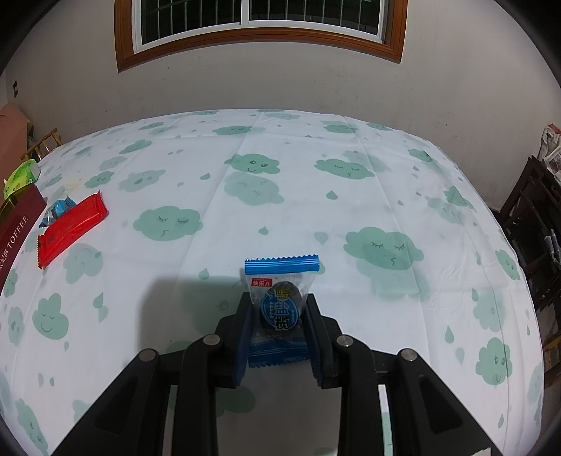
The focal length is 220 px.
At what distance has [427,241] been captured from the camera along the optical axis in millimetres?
166

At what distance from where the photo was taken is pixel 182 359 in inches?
2.52

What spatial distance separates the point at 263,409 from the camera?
3.44 inches

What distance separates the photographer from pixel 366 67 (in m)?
0.700

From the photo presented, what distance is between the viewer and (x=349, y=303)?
0.423 feet

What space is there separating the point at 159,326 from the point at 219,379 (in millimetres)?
73

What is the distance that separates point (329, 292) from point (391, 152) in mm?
277

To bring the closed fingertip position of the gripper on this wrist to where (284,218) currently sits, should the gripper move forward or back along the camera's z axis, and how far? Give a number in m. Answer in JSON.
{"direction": "forward", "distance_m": 0.048}

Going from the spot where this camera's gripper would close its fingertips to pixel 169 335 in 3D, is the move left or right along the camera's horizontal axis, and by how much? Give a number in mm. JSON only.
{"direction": "left", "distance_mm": 65}

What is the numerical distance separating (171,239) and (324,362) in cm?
14.4

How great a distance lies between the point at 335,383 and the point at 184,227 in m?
0.156

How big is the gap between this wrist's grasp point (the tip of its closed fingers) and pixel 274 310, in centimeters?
2.7

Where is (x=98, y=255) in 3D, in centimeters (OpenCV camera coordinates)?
(-15.9, 1.2, 14.4)

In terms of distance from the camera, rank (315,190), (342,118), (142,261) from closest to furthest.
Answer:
1. (142,261)
2. (315,190)
3. (342,118)

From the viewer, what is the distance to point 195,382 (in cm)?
5.3

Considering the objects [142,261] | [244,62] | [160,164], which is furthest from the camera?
[244,62]

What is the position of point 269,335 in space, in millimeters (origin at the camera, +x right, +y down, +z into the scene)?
(-3, 47, 102)

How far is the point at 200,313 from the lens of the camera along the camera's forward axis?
0.122 m

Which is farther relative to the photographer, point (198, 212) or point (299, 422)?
point (198, 212)

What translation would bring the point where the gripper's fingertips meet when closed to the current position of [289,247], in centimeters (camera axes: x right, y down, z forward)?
(0.9, -3.3, 2.8)

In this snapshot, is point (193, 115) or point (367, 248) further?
point (193, 115)

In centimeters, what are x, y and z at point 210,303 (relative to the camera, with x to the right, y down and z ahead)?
(-4.1, 3.8, 12.7)

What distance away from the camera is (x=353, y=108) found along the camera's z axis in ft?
2.879

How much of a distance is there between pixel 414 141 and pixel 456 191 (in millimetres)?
179

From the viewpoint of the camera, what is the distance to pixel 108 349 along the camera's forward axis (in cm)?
9.7

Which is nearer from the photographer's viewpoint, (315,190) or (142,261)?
(142,261)

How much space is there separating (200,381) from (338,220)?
0.159 m
